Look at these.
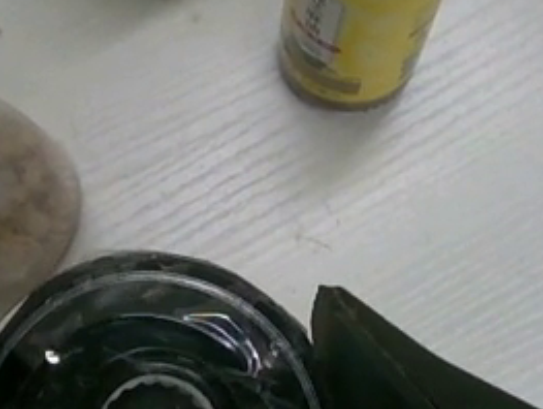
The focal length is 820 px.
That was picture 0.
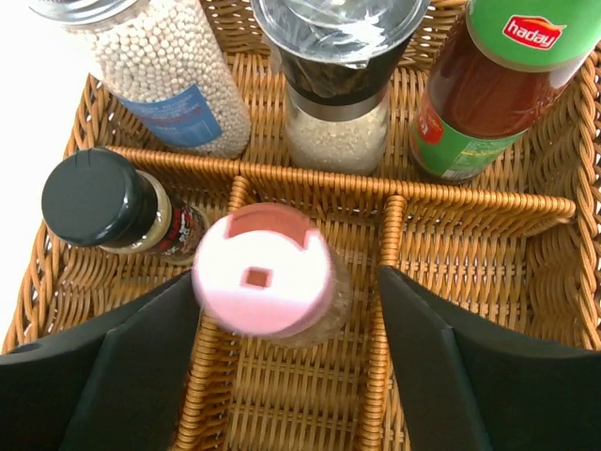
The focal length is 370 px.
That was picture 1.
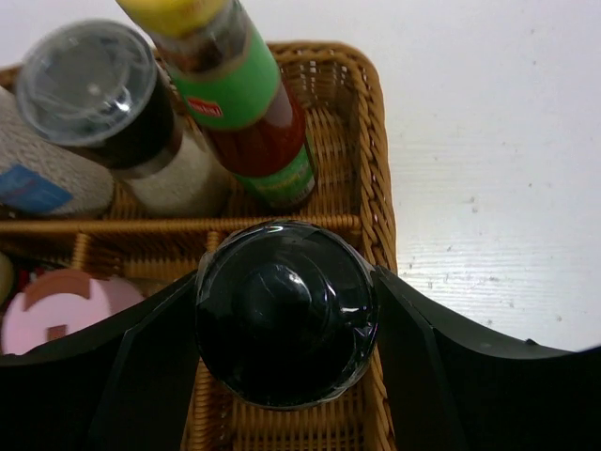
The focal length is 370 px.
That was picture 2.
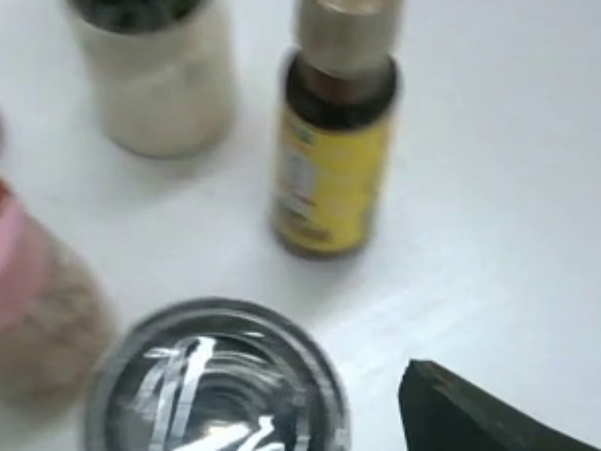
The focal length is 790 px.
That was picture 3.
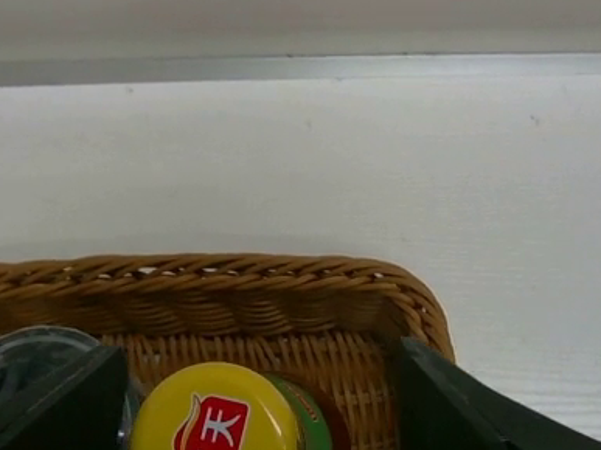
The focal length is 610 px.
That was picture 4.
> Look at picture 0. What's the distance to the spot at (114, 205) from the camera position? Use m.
The camera is 0.265 meters from the spot at (114, 205).
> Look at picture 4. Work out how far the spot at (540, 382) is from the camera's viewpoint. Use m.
It's 0.307 meters away.
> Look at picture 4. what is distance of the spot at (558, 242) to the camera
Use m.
Maybe 0.340 meters.
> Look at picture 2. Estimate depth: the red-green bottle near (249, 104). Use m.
Maybe 0.144 meters.
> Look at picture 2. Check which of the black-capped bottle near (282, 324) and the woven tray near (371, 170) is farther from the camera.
The woven tray, by depth.
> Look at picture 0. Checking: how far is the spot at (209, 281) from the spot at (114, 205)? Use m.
That's roughly 0.150 meters.
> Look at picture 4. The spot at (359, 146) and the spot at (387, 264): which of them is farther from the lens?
That would be the spot at (359, 146).
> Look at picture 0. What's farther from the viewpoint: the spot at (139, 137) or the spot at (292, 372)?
The spot at (139, 137).
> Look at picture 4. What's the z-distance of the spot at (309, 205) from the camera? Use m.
Roughly 0.355 meters.
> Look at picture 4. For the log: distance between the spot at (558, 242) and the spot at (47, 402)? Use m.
It's about 0.304 meters.
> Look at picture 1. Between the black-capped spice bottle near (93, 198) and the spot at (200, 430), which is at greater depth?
The spot at (200, 430), I'd say.
